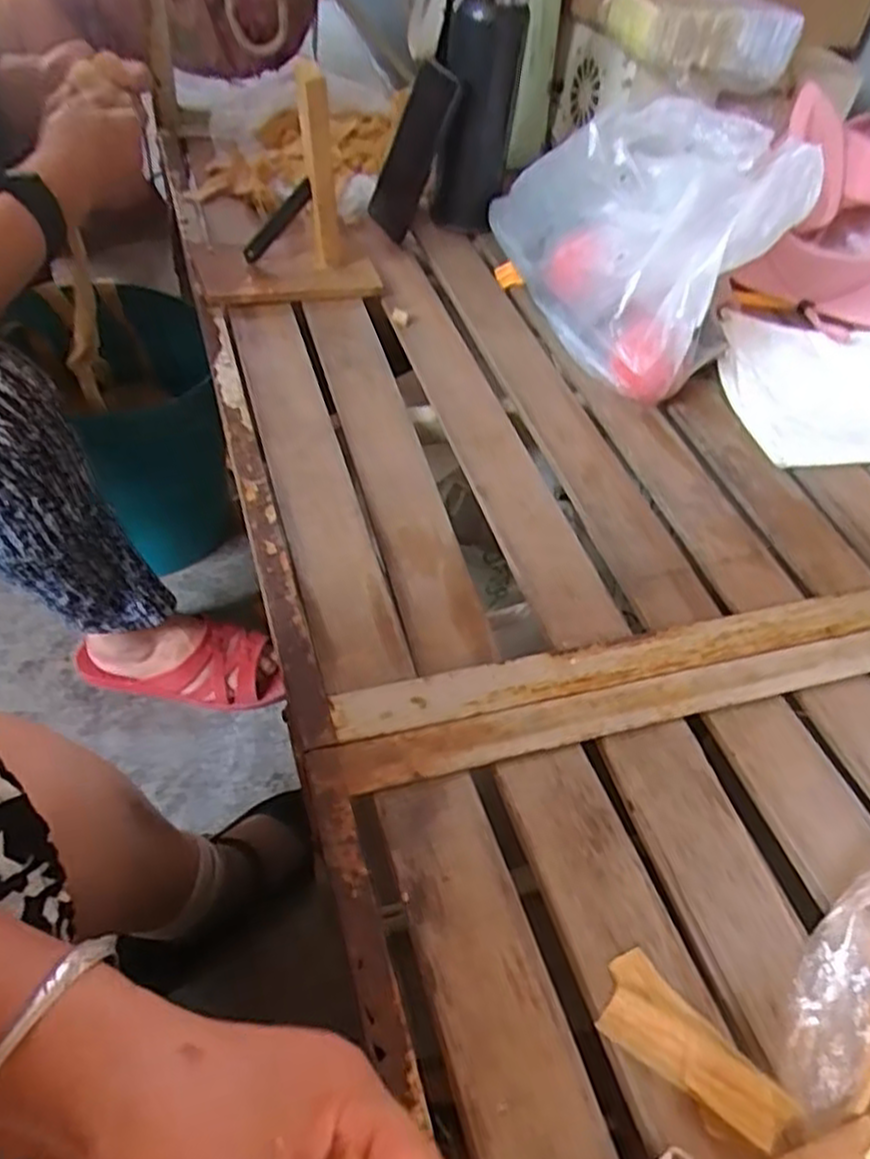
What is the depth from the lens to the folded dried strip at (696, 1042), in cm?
34.4
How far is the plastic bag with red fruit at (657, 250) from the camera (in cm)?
73.0
